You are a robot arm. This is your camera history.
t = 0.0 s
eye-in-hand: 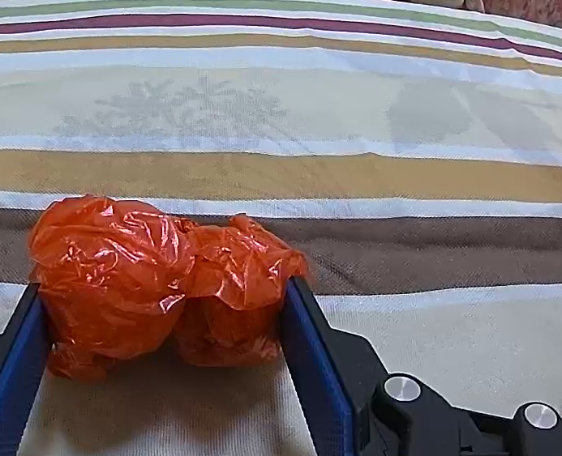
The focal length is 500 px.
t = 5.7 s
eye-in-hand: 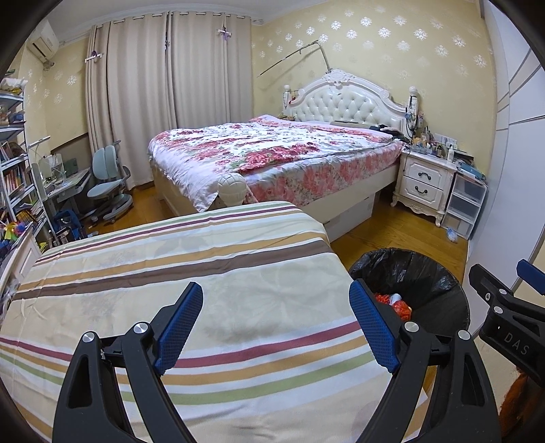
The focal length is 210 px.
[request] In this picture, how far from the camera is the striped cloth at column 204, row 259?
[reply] About 0.304 m from the camera.
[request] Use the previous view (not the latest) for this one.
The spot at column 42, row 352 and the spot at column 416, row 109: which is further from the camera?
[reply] The spot at column 416, row 109, I'd say.
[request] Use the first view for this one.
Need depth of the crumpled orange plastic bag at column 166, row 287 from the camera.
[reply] It's about 0.103 m away.
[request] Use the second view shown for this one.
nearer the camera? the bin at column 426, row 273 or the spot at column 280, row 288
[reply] I'd say the spot at column 280, row 288.
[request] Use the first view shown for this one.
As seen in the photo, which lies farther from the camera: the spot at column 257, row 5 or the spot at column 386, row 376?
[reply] The spot at column 257, row 5 is deeper.
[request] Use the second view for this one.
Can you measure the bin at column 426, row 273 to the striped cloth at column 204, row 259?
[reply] I'd say 0.451 m.
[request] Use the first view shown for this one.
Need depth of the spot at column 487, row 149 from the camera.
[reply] That's 0.204 m.
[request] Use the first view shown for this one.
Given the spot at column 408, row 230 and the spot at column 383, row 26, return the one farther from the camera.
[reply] The spot at column 383, row 26, I'd say.
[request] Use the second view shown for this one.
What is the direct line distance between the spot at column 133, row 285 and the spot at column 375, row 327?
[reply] That's roughly 0.315 m.
